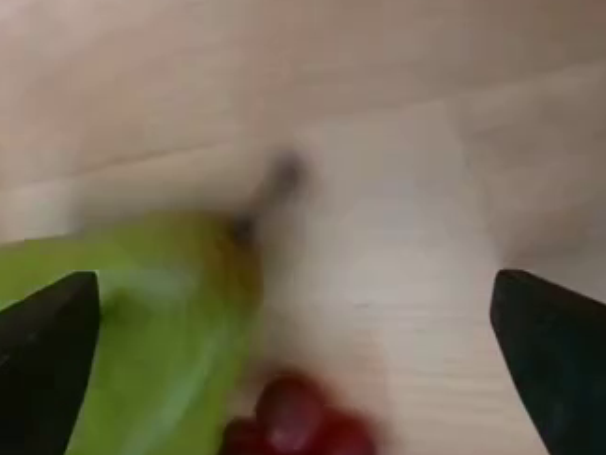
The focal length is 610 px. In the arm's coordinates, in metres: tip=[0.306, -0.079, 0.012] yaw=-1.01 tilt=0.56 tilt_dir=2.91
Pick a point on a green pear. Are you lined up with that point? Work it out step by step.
Green pear: at (173, 261)
Going straight down, the gripper lands at: (325, 227)
Gap right in the picture ≈ -0.024 m
Gap up in the picture ≈ -0.003 m
Picture right, in the arm's axes = (cos(yaw), sin(yaw)) = (cos(-1.01), sin(-1.01)) = (0.532, -0.847)
Picture up, in the arm's axes = (-sin(yaw), cos(yaw)) = (0.847, 0.532)
Move = gap right * picture right + gap up * picture up = -0.024 * (0.532, -0.847) + (-0.003) * (0.847, 0.532) = (-0.015, 0.019) m
New position = tip + move = (0.306, -0.079) + (-0.015, 0.019) = (0.291, -0.060) m
Length of the move = sqrt((-0.015)^2 + 0.019^2) = 0.024 m
Lined up (within 0.02 m)? 0.024 >= 0.02, so no
